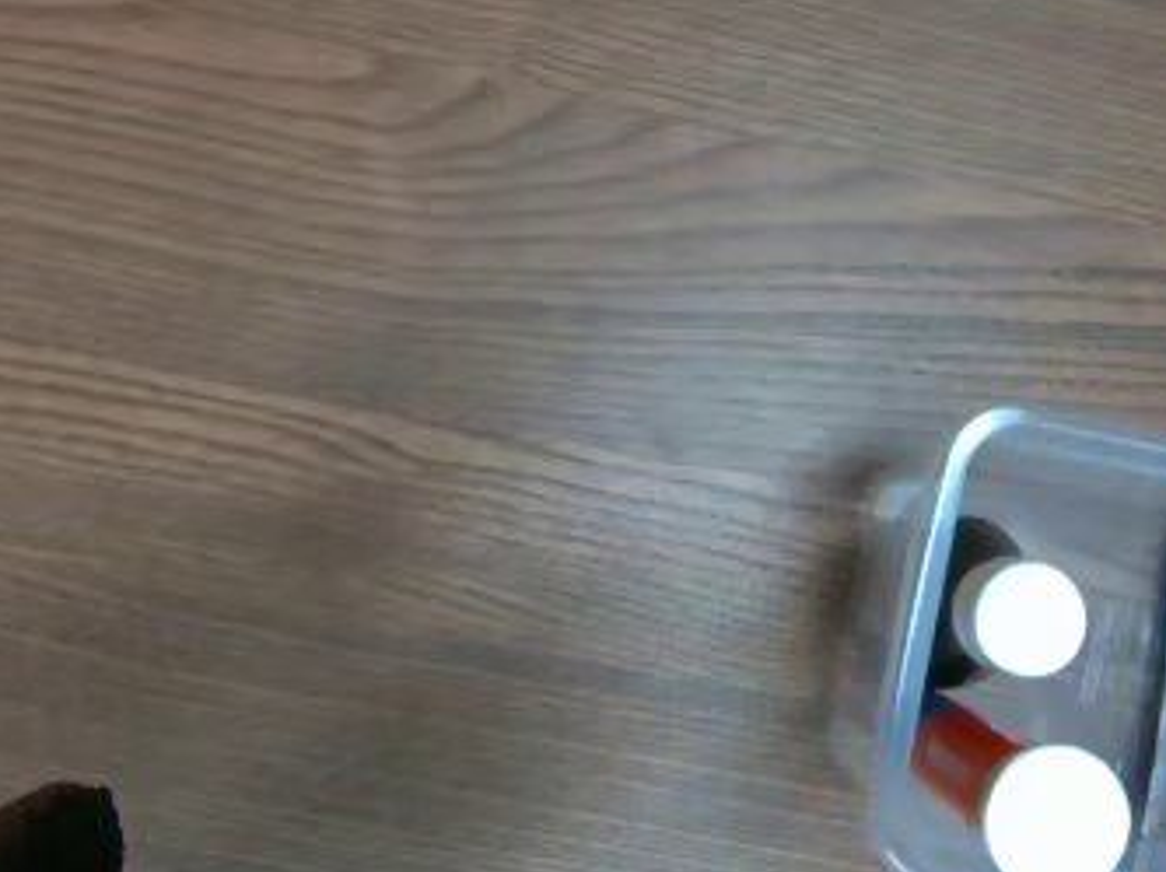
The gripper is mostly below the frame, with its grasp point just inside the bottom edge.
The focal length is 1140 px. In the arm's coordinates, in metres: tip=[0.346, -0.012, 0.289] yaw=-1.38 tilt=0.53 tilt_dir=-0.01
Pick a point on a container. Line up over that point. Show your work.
Container: at (1094, 492)
Where the gripper would land: (551, 600)
Gap right in the image ≈ 0.195 m
Gap up in the image ≈ 0.041 m
Image right, in the arm's axes = (cos(yaw), sin(yaw)) = (cos(-1.38), sin(-1.38)) = (0.190, -0.982)
Image up, in the arm's axes = (-sin(yaw), cos(yaw)) = (0.982, 0.190)
Move = gap right · image right + gap up · image up = 0.195 · (0.190, -0.982) + 0.041 · (0.982, 0.190) = (0.077, -0.184) m
New position = tip + move = (0.346, -0.012) + (0.077, -0.184) = (0.423, -0.196) m
Length of the move = √(0.077² + (-0.184)²) = 0.199 m
Already lined up (within 0.02 m)? 0.199 ≥ 0.02, so no
